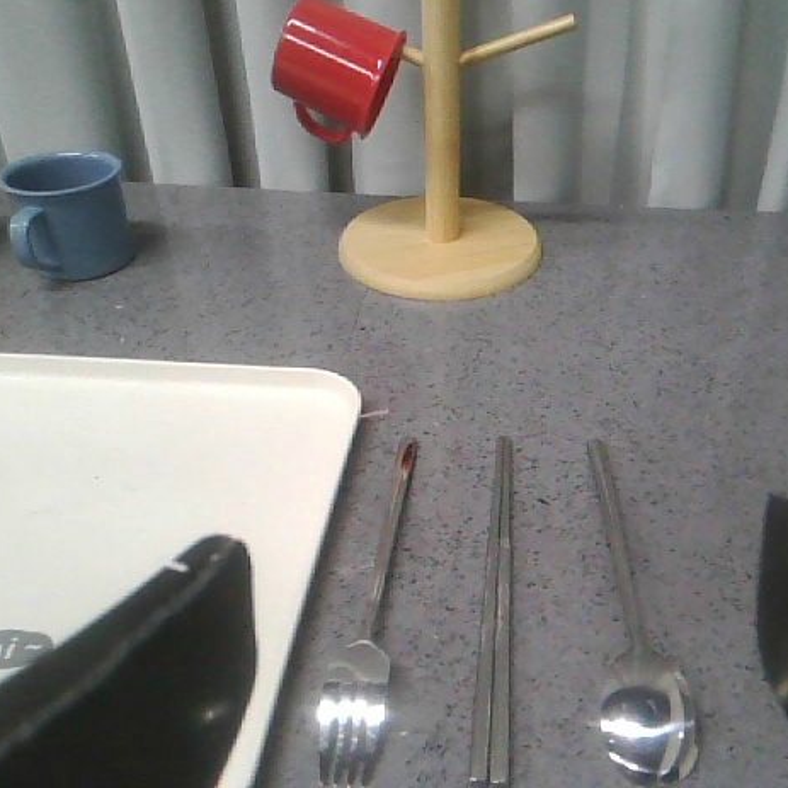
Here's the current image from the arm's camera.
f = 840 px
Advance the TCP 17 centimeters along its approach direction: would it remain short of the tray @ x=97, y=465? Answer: yes
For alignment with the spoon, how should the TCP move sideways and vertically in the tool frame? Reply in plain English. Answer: Move 5.4 centimeters to the right and 16.5 centimeters down to align with the spoon.
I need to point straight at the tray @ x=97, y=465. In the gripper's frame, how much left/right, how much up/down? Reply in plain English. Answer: The alignment correction needed for the tray @ x=97, y=465 in the end effector's frame is 20.2 centimeters to the left and 12.5 centimeters down.
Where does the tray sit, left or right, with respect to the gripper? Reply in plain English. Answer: My answer: left.
